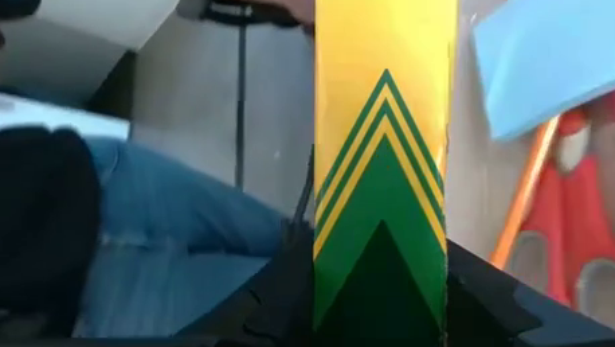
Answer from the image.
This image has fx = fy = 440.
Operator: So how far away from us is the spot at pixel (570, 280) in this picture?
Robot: Approx. 7.7 inches.
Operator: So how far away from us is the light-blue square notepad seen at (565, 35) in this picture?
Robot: Approx. 7.5 inches.
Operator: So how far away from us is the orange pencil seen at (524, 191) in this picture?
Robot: Approx. 8.2 inches.
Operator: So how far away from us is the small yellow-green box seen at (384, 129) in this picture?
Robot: Approx. 2.9 inches.
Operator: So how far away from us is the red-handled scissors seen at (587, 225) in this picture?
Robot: Approx. 7.5 inches.
